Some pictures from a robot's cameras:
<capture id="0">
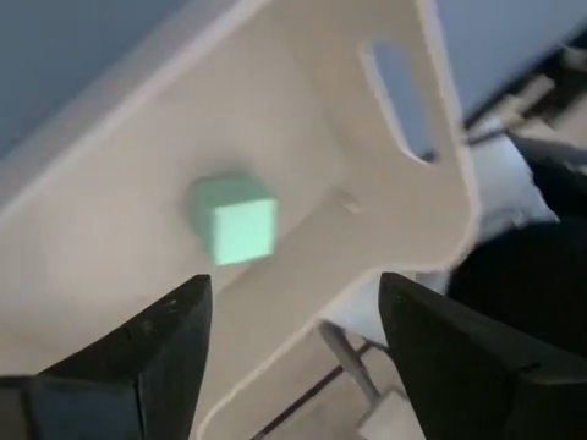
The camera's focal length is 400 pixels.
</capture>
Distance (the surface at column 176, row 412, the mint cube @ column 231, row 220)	11 cm.
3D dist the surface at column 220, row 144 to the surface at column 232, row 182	2 cm.
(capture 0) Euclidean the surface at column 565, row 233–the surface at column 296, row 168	34 cm.
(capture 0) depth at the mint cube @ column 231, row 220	18 cm.
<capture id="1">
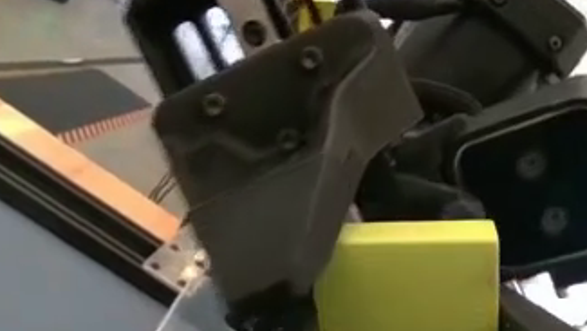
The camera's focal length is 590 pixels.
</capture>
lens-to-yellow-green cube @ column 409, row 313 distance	9 cm.
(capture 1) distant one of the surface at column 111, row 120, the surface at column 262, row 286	The surface at column 111, row 120.
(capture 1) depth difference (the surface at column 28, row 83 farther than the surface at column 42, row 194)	228 cm.
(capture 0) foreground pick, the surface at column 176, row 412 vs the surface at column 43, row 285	The surface at column 176, row 412.
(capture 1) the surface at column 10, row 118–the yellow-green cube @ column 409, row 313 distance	66 cm.
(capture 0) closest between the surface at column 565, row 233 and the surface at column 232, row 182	The surface at column 232, row 182.
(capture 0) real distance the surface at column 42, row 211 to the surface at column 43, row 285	4 cm.
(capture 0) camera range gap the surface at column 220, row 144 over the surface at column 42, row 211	3 cm.
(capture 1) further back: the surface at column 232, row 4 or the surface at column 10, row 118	The surface at column 10, row 118.
